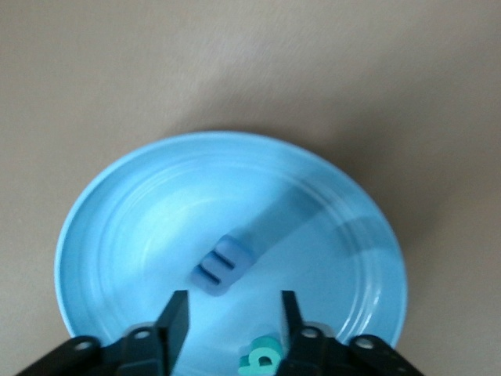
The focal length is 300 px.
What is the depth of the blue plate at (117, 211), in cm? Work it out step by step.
True size ≈ 18.7 cm
Edges: (55, 253), (401, 253)
Apparent size = 401 - 55 = 346 px
Distance from the camera = focal length × true size / apparent size = 300 × 18.7 / 346 = 16.2 cm
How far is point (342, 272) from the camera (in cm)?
17.8
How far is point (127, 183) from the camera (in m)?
0.163
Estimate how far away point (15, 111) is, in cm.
17.2
